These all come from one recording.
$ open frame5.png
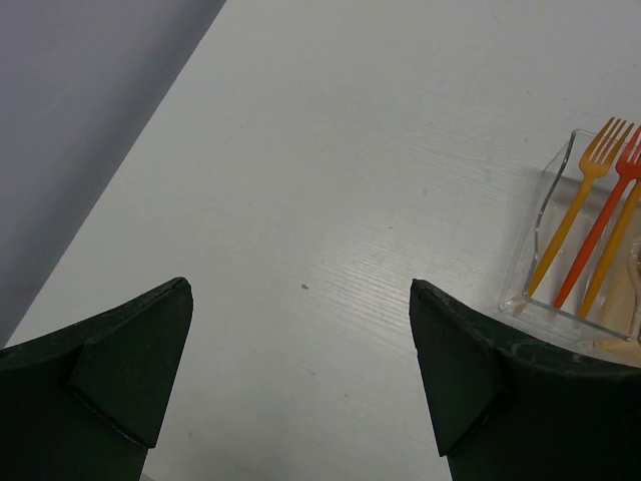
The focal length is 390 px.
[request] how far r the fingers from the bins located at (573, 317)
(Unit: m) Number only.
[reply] 0.251
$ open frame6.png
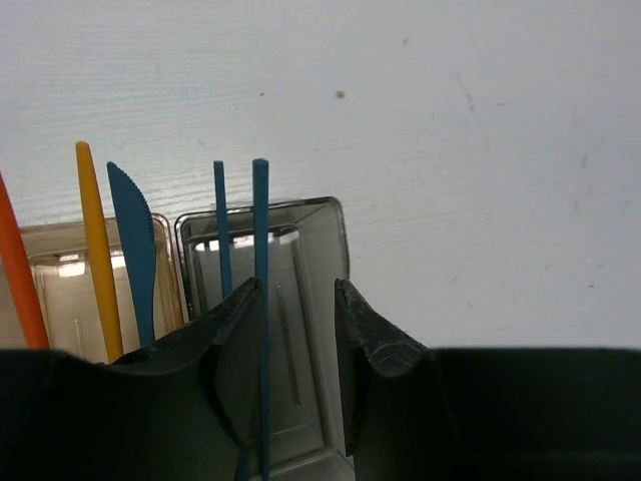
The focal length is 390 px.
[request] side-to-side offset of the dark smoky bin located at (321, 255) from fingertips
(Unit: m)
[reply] right: 0.010
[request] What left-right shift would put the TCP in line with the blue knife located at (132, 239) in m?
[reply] left: 0.073
